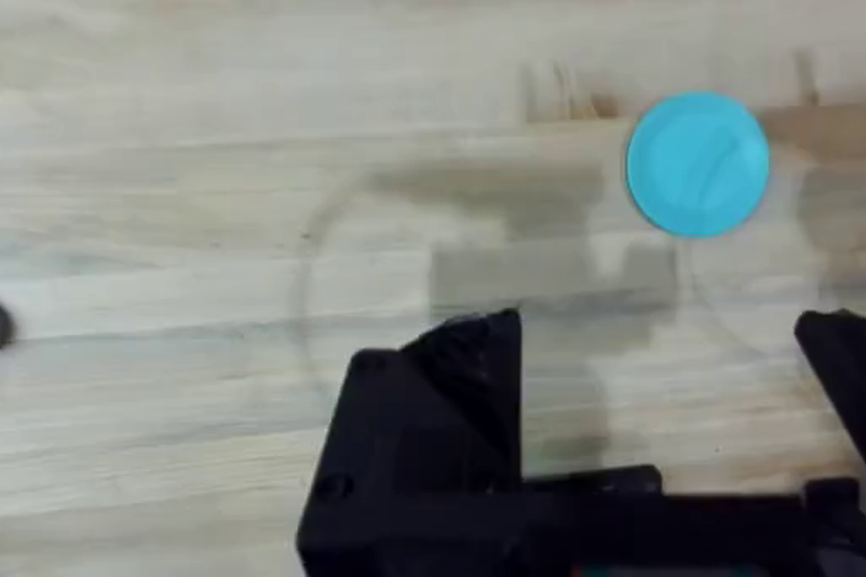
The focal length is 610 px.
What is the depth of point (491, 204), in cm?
48.4
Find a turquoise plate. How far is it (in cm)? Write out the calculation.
Pixel: (695, 160)
Edges: (624, 164), (769, 164)
Size in the image = 769 - 624 = 145 px
Actual size ≈ 11.7 cm
Distance = focal length × actual size / size in the image = 610 × 11.7 / 145 = 49.2 cm
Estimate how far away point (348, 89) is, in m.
0.468
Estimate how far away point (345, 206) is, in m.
0.476
